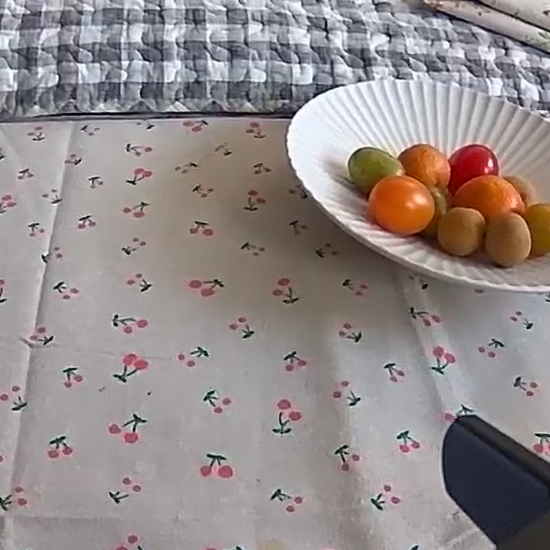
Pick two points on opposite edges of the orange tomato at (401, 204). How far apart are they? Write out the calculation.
True span ≈ 3.6 cm
Edges: (372, 190), (430, 219)
Apparent span = √((430 - 372)² + (219 - 190)²) = 65 px
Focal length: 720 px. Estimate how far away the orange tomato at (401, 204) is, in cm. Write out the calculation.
Depth = focal length × true span / apparent span = 720 × 3.6 / 65 = 39.9 cm
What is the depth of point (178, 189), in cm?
45.2
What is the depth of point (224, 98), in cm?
51.1
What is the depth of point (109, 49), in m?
0.513
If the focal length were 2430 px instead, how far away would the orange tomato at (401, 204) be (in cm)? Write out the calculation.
Depth = focal length × true span / apparent span = 2430 × 3.6 / 65 = 134.6 cm
